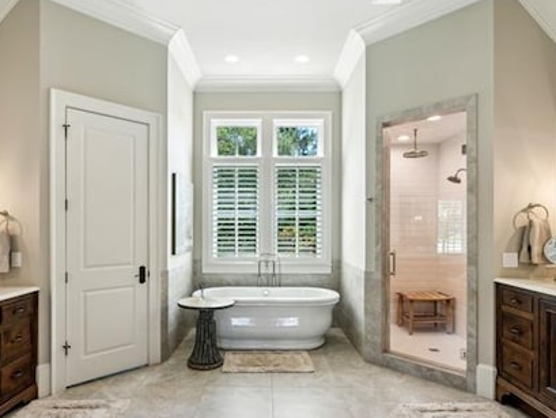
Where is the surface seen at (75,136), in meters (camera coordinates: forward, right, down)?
(3.44, -1.75, -0.62)

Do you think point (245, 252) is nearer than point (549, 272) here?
No

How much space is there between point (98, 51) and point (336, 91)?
3080 millimetres

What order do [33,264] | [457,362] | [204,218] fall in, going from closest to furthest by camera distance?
[33,264] → [457,362] → [204,218]

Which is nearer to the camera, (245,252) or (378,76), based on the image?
(378,76)

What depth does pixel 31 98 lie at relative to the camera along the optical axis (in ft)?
10.7

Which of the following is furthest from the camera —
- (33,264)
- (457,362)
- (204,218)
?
(204,218)

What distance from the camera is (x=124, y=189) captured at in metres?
3.74

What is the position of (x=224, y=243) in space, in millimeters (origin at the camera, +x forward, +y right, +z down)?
(5450, -733, 475)

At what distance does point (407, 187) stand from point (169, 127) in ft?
11.0

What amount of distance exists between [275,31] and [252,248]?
2.70 metres

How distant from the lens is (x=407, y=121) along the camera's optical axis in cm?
390

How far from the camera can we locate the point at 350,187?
4.96m

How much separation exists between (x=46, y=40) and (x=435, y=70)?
3351 millimetres

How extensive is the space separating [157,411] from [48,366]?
3.41 feet

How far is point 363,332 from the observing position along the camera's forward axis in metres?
4.19

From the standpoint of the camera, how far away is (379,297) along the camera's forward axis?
4018mm

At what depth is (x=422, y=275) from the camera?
17.9 ft

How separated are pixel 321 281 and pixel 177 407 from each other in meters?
2.82

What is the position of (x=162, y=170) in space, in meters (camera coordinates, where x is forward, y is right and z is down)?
(4.02, -1.17, -0.38)

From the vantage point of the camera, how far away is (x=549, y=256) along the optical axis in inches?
123

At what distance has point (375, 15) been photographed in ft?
12.9

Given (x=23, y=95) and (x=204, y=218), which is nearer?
(x=23, y=95)
